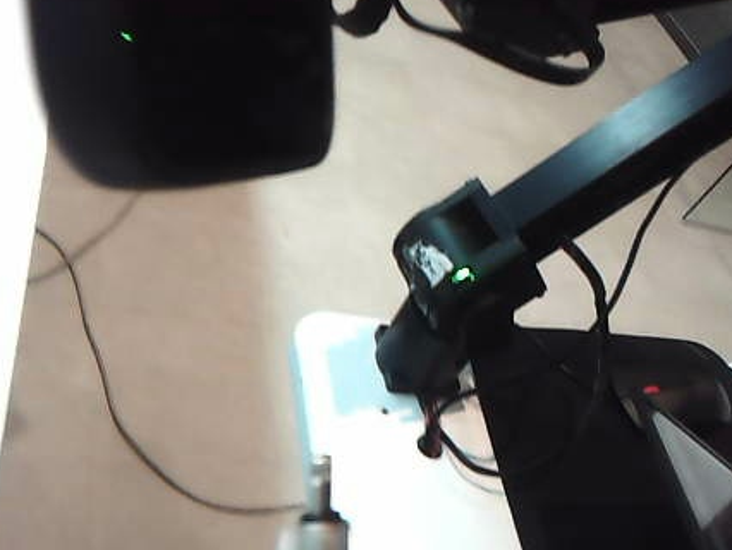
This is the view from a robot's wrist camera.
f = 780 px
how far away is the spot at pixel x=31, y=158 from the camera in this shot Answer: 555 mm or so.
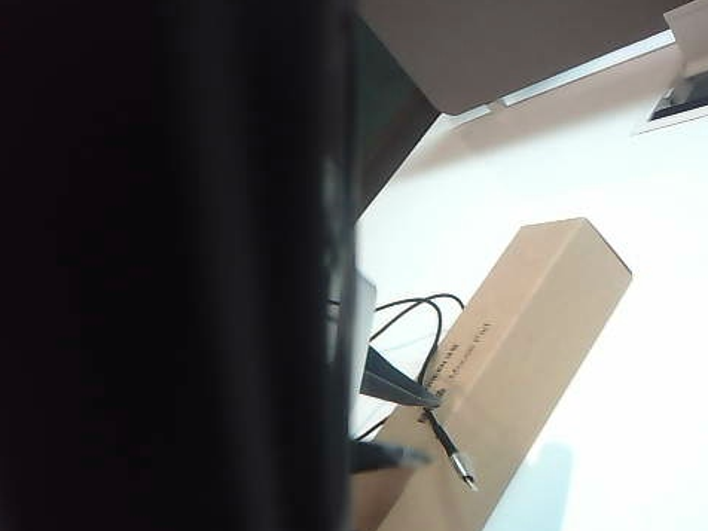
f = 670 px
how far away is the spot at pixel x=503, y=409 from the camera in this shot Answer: 443 mm or so.
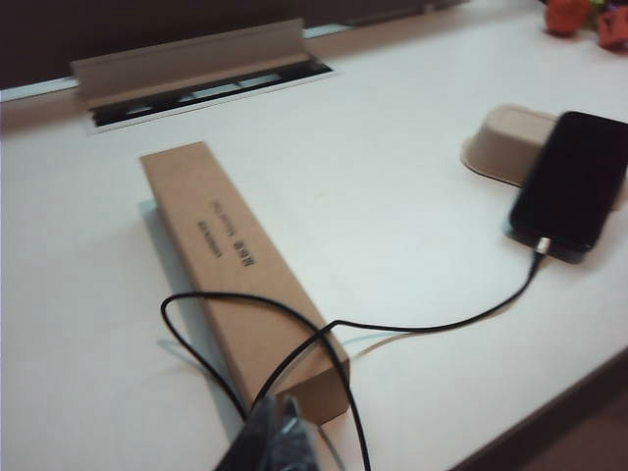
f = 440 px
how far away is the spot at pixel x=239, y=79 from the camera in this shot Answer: 722 mm or so.
